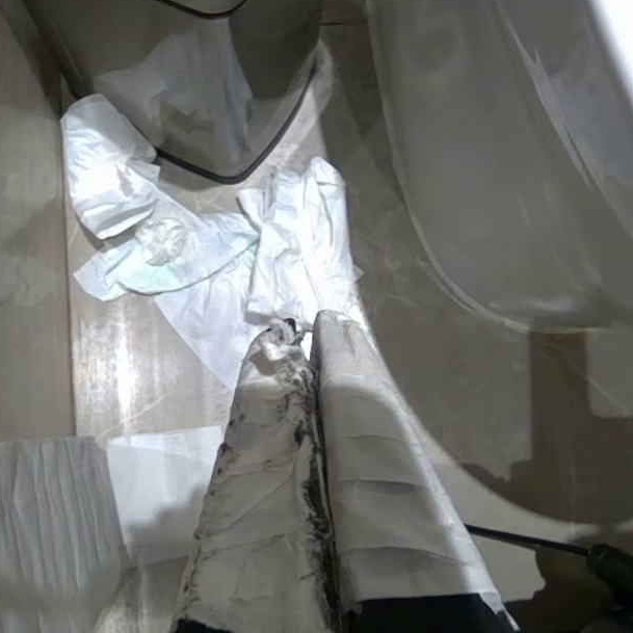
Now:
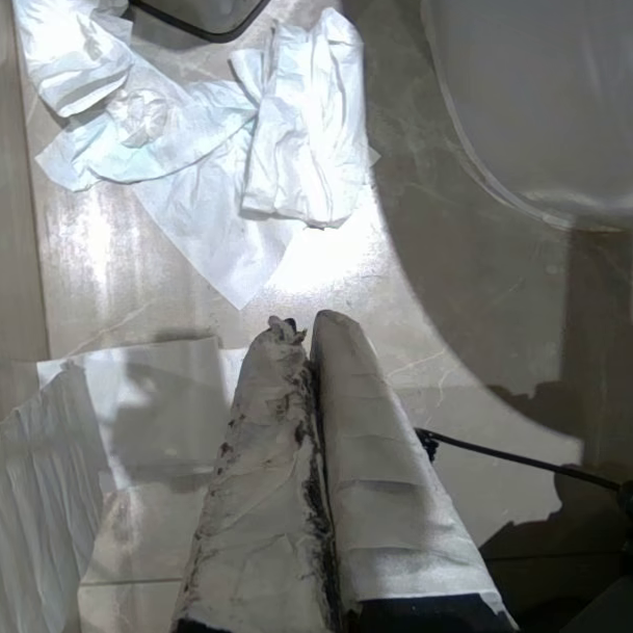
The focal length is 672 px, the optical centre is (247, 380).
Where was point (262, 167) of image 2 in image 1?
[263, 277]
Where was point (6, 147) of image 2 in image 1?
[50, 265]
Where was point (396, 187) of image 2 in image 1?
[377, 298]
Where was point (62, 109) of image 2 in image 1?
[100, 233]
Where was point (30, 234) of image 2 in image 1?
[65, 336]
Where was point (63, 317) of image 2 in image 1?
[90, 407]
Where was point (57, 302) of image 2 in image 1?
[85, 394]
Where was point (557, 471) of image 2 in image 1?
[536, 546]
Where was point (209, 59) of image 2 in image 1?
[220, 197]
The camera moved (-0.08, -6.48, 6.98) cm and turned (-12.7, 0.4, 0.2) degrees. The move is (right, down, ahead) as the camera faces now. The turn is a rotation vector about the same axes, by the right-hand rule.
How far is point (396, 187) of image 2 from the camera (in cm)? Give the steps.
Same point in image 1: (377, 298)
Lens distortion: small
Corrected for the turn = (377, 298) rotated by (12.7, -0.4, -0.2) degrees = (378, 140)
Disparity in y = 140 − 187 = -47 px
Pixels from centre = 140 − 380 = -240 px
Depth = (focal length × move down − pixels from centre × move ahead) ÷ disparity = (672 × (-6.48) − (-240) × 6.98) ÷ (-47) = (-4354.56 − (-1675.2)) ÷ (-47) = -2679.36 ÷ (-47) = 57.0 cm
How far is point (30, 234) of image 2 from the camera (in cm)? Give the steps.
Same point in image 1: (65, 336)
Lens distortion: small
Corrected for the turn = (65, 336) rotated by (12.7, -0.4, -0.2) degrees = (52, 182)
Disparity in y = 182 − 234 = -52 px
Pixels from centre = 182 − 380 = -198 px
Depth = (focal length × move down − pixels from centre × move ahead) ÷ disparity = (672 × (-6.48) − (-198) × 6.98) ÷ (-52) = (-4354.56 − (-1382.04)) ÷ (-52) = -2972.52 ÷ (-52) = 57.2 cm
